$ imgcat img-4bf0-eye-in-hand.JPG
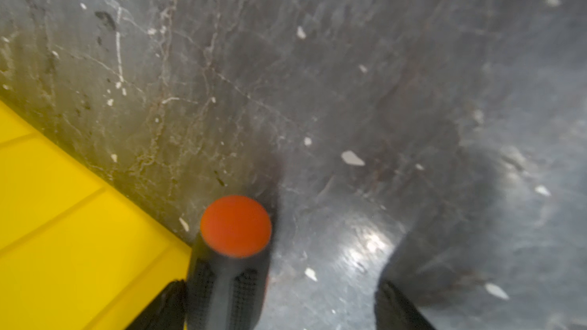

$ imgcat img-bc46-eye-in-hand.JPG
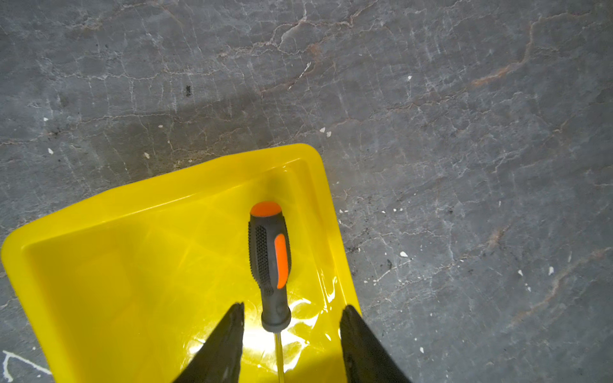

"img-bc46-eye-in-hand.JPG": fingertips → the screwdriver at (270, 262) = 3.9 cm
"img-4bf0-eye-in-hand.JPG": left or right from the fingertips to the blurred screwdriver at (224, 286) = Left
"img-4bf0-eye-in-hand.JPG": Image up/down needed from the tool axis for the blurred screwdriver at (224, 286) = Up
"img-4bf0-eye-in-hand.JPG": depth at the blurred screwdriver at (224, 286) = 7.9 cm
